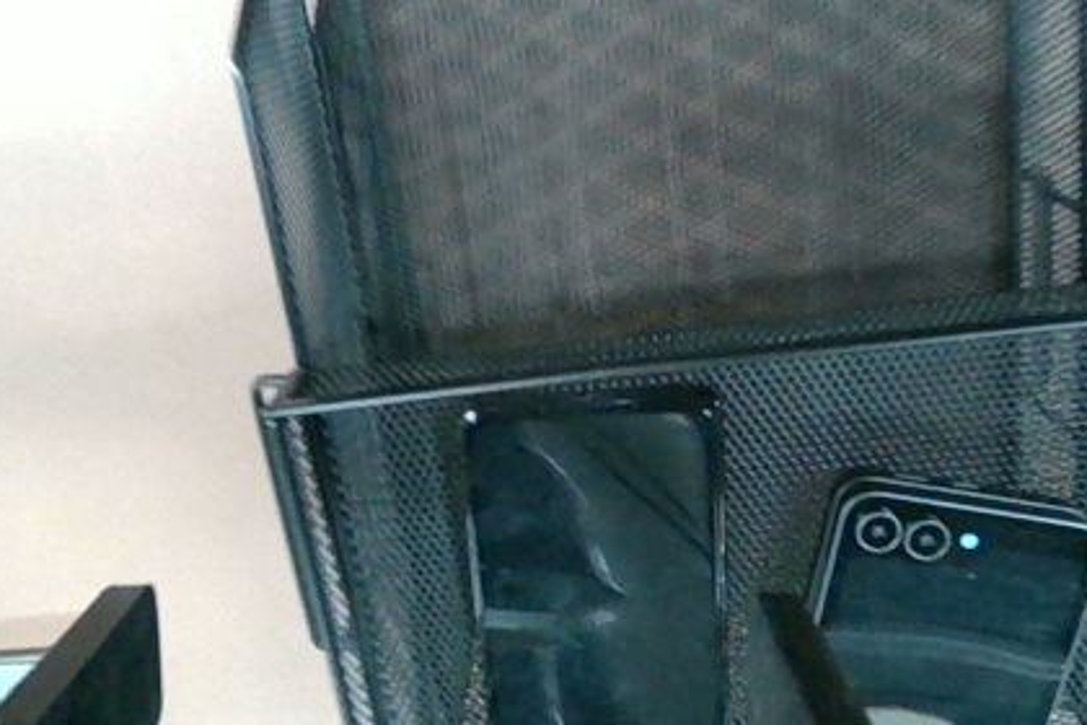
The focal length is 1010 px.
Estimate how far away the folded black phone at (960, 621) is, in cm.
27.7
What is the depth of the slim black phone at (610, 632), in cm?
28.9
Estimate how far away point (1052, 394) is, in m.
0.352
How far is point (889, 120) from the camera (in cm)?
37.6
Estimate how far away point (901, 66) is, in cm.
37.0
